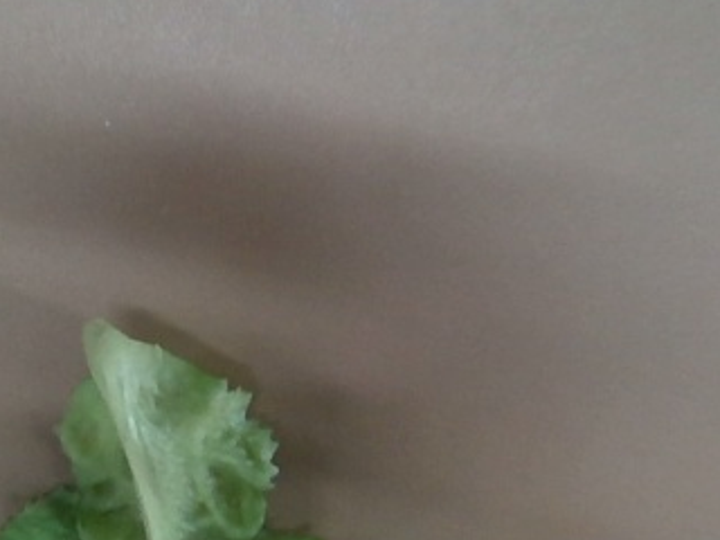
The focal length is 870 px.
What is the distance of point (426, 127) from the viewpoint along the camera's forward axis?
0.240 meters

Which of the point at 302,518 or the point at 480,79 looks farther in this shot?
the point at 302,518

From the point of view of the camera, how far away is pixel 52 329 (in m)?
0.243

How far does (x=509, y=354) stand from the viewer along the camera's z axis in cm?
25.9

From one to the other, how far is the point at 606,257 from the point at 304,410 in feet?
0.313

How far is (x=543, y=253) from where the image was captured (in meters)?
0.252

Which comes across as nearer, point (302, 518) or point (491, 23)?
point (491, 23)

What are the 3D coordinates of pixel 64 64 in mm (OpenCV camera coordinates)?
(-79, -55, 224)

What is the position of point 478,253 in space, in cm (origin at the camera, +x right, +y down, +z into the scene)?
(3.2, -0.5, 25.0)

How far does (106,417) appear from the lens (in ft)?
0.772

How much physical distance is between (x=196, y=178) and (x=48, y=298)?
5.5 cm

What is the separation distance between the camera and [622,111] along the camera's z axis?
0.244m

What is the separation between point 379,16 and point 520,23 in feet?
0.121

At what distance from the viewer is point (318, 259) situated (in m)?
0.246

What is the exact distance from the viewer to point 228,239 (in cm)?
24.1

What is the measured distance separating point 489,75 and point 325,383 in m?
0.097

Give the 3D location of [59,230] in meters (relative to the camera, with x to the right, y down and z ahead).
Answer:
(-0.084, -0.011, 0.235)

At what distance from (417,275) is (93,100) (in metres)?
0.102

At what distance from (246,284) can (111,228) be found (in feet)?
0.135

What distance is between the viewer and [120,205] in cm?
23.6

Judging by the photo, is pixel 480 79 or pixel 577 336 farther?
pixel 577 336
